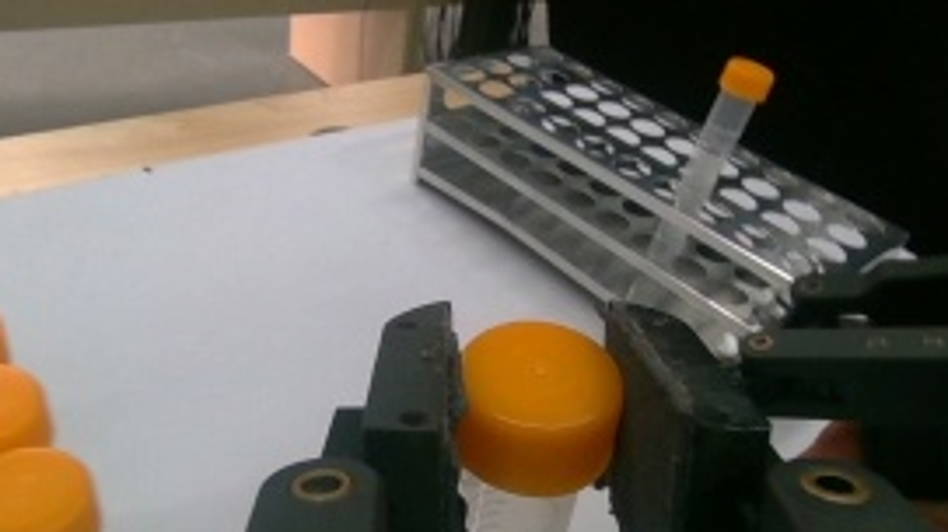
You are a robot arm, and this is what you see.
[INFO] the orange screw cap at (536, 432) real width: 0.8 inches
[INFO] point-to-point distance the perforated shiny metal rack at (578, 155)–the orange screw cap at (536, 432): 11.9 inches
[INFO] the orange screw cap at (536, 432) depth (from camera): 3.7 inches
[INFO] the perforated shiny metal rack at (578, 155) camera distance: 14.6 inches
